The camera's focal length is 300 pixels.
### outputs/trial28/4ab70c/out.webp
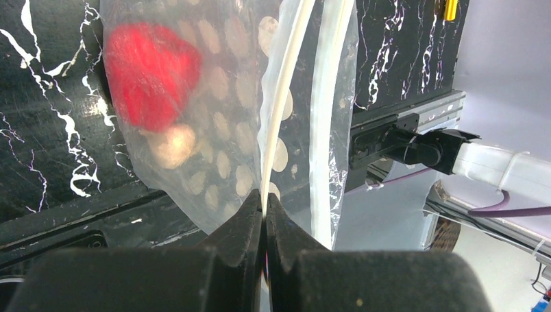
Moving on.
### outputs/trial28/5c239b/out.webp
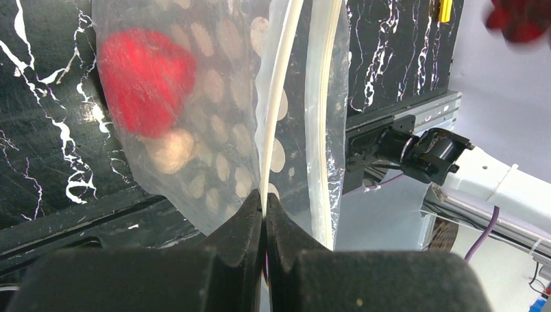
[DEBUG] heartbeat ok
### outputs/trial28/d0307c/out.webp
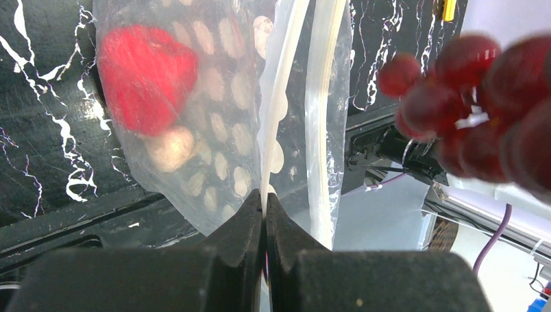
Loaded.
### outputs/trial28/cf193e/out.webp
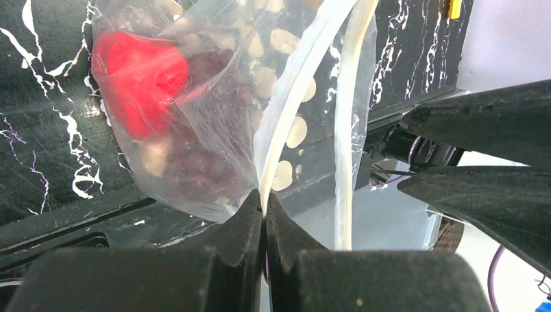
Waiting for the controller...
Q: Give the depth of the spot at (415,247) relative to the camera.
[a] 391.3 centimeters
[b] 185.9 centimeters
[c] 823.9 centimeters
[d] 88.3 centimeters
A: [d]
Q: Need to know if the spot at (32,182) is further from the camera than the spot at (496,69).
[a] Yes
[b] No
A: [b]
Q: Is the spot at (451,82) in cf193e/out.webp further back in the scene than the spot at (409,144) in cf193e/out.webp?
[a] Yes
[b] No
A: [a]
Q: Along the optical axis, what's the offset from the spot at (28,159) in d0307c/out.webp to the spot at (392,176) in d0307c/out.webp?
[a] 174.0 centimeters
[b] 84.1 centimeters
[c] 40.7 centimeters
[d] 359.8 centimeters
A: [c]
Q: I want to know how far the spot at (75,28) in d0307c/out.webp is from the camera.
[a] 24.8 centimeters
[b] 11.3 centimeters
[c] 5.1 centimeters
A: [a]
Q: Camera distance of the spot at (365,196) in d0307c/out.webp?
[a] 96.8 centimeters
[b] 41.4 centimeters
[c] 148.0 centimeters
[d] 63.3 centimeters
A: [d]
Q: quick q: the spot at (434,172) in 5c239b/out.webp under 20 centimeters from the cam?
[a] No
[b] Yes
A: [a]
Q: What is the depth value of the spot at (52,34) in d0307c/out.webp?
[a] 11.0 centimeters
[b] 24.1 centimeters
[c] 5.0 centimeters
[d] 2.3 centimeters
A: [b]
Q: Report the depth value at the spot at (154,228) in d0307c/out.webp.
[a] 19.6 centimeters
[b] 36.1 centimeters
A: [b]
